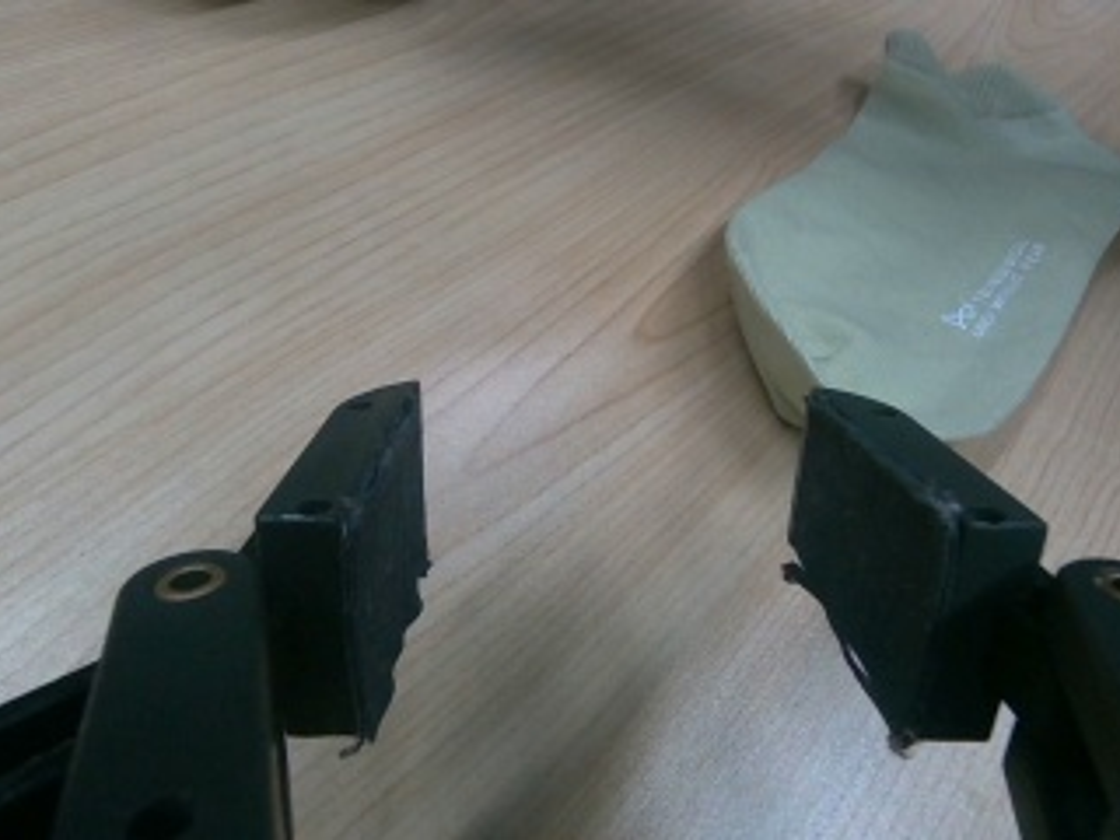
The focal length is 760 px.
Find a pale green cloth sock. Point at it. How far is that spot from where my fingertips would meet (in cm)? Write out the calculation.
Where the fingertips would meet: at (607, 471), depth ≈ 11.4 cm
Pale green cloth sock: at (915, 253), depth ≈ 19.6 cm
Forward = object depth − fingertip depth = 19.6 − 11.4 = 8.2 cm
Right of the fingertips ≈ 8.7 cm
Down from the fingertips ≈ -5.1 cm
Straight-line distance = √(forward² + right² + down²) = √(8.2² + 8.7² + (-5.1)²) = 13.0 cm
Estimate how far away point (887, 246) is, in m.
0.195
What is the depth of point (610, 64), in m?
0.225
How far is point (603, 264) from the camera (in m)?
0.174
